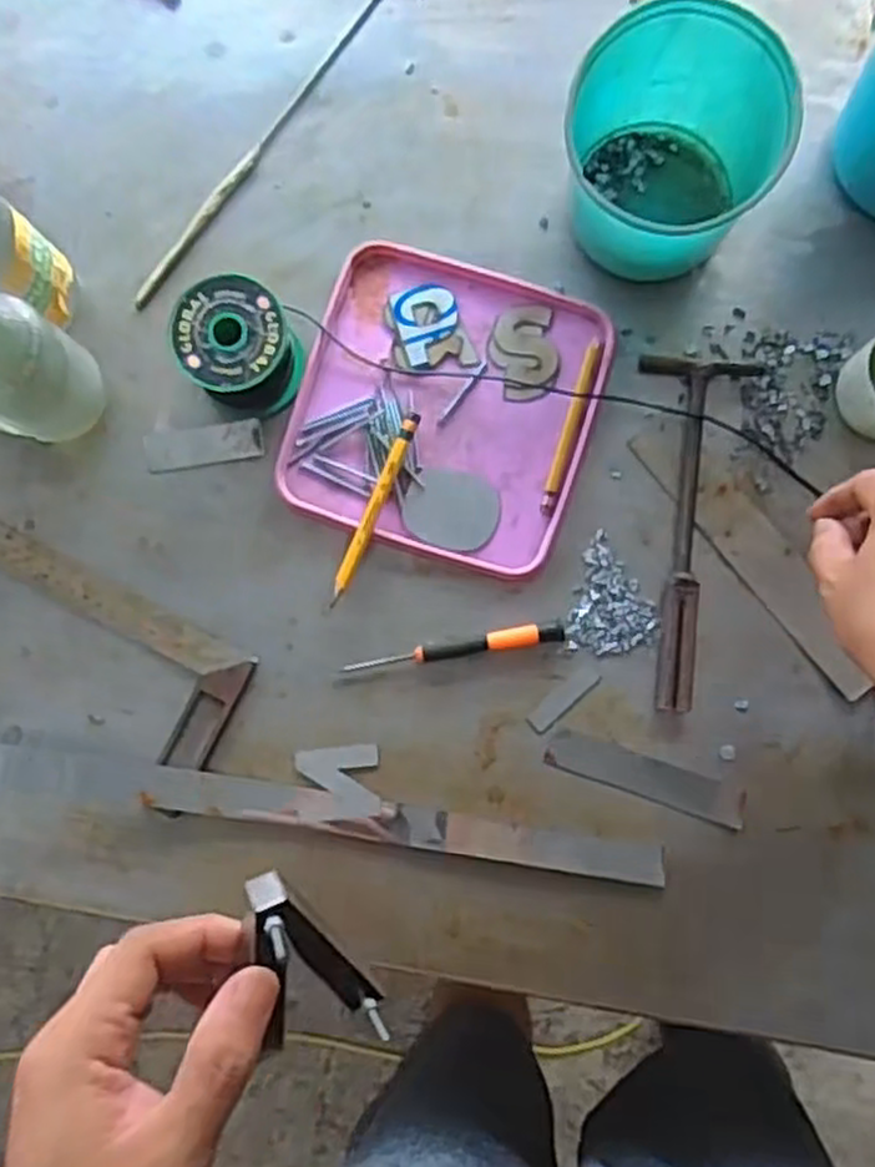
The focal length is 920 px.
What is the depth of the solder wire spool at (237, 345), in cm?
57.6
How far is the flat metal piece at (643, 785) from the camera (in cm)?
58.1
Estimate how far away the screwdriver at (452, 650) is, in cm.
58.4
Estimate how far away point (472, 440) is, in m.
0.594
